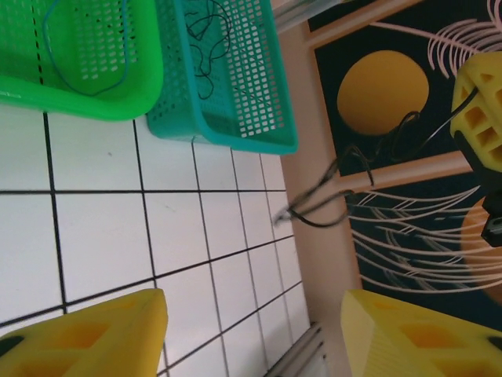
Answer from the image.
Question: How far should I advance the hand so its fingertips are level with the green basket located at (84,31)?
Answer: 272mm

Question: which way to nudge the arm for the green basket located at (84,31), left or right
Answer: left

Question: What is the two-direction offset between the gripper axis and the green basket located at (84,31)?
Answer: 167mm left, 78mm up

